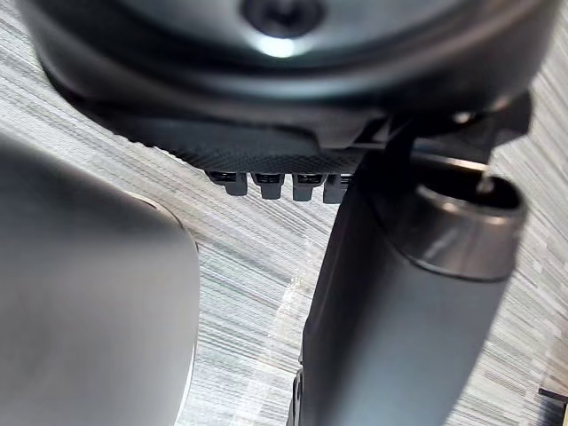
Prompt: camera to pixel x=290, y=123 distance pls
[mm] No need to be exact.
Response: ~51 millimeters

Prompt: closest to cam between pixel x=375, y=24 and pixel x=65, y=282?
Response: pixel x=375, y=24

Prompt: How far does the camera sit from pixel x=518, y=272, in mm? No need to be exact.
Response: ~1091 millimeters

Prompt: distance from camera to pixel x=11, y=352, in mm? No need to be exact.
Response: ~115 millimeters

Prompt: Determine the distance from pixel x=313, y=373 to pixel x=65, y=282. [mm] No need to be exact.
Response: ~157 millimeters

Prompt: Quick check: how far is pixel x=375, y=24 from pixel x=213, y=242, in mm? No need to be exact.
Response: ~606 millimeters

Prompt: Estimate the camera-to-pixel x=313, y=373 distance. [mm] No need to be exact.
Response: ~64 millimeters

